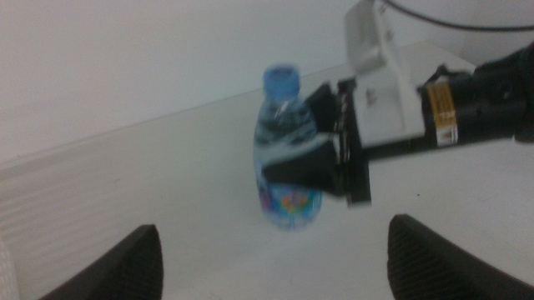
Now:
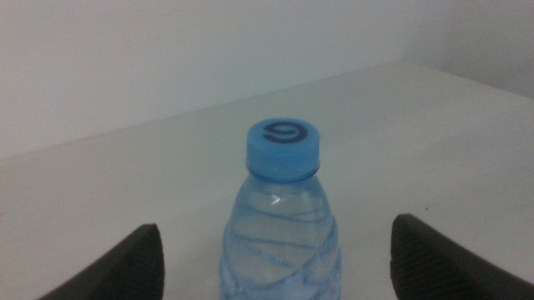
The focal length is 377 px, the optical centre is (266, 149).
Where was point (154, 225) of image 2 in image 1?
on the gripper
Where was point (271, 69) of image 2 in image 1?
[310, 53]
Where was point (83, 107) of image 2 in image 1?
[159, 95]
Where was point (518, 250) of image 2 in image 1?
[490, 231]
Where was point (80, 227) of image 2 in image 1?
[174, 199]
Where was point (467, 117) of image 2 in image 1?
hidden
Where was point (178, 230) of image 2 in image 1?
[244, 203]
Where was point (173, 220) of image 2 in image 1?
[239, 195]
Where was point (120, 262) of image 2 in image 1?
on the gripper
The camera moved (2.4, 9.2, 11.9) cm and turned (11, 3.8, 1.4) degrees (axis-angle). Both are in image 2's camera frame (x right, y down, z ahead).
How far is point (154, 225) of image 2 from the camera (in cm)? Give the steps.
Same point in image 1: it moves with the camera, so can't triangulate
Estimated depth ≈ 11.5 cm
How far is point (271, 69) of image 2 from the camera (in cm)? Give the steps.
Same point in image 1: (310, 53)
Lens distortion: small
Without the rotation = (310, 53) rotated by (-11, -3.8, -1.4) degrees = (282, 127)
Disparity in y = 127 − 69 = 58 px
Pixels from centre = 127 − 149 = -22 px
Depth = (focal length × move down − pixels from centre × move ahead) / disparity = (377 × 9.2 − (-22) × 11.9) / 58 = (3468.4 − (-261.8)) / 58 = 3730.2 / 58 = 64.3 cm
